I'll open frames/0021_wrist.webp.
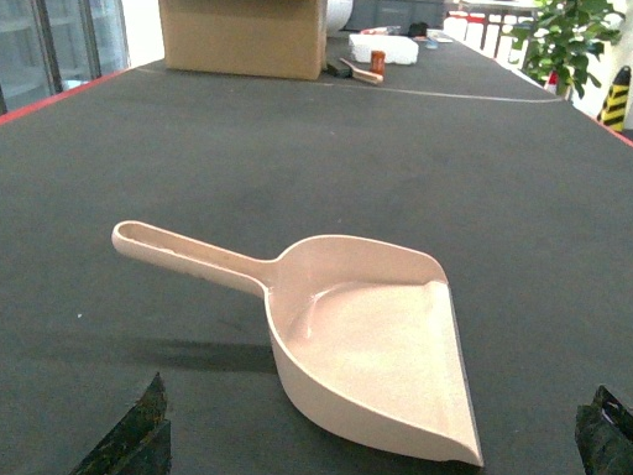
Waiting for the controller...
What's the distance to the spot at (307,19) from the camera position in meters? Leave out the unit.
1.410
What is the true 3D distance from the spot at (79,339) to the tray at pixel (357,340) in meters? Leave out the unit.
0.230
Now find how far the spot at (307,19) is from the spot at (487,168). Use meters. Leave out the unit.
0.796
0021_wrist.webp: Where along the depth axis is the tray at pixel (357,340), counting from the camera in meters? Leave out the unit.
0.421
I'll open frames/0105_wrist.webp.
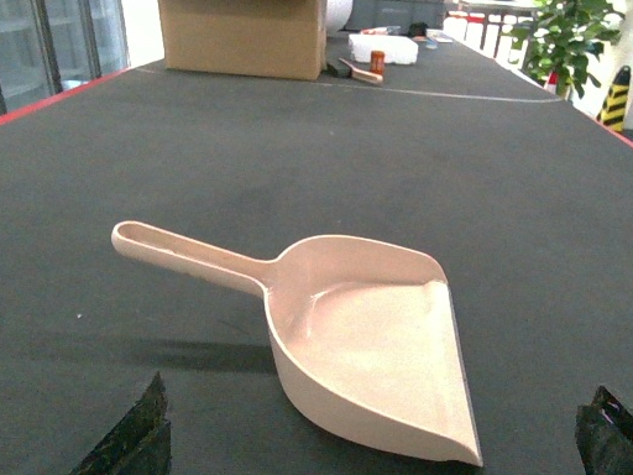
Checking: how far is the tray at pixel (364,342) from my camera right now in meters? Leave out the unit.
0.419
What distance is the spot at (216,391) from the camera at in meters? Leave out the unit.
0.368
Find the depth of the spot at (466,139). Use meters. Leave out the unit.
1.017
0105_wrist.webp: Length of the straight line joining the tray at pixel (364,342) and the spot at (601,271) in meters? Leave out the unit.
0.322
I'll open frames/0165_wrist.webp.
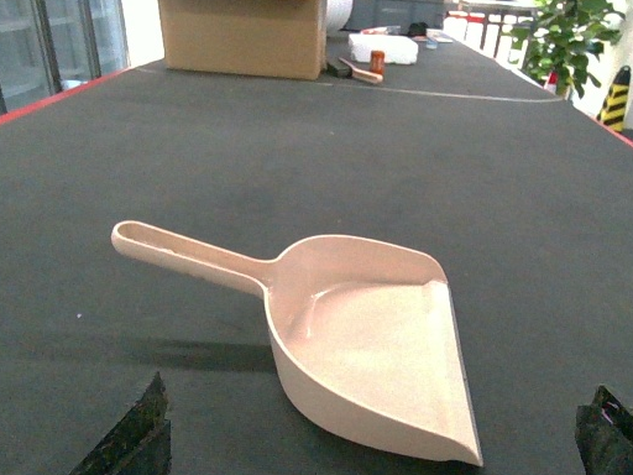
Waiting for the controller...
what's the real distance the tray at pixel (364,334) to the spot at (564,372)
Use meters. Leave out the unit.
0.171
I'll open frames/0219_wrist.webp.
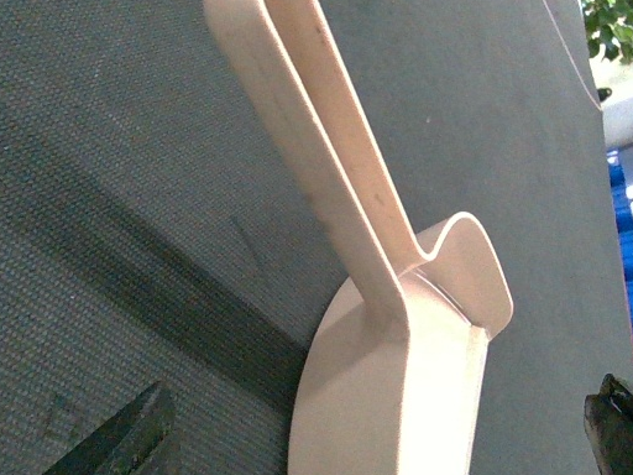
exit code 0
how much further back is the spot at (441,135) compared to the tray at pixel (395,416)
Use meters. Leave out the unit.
0.252
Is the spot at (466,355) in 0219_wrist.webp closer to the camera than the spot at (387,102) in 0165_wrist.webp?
yes
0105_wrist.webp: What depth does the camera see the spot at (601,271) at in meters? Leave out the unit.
0.553
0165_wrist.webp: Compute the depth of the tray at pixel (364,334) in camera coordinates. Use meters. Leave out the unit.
0.430
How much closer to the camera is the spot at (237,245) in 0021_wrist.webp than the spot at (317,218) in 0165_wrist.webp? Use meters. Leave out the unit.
0.086
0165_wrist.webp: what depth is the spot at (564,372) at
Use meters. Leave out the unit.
0.398
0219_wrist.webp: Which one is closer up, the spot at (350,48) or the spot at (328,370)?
spot at (328,370)
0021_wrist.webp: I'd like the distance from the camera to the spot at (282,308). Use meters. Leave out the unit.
0.414
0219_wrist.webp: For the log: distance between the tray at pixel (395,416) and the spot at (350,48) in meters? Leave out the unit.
0.255
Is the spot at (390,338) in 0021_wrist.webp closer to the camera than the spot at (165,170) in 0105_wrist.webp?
yes
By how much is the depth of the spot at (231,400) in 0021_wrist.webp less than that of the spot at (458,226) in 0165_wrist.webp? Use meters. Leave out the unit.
0.287
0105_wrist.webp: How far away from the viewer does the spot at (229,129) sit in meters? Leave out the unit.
1.000
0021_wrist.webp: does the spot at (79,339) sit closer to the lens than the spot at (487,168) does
yes
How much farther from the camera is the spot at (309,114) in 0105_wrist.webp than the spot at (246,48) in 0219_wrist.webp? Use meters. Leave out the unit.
1.020
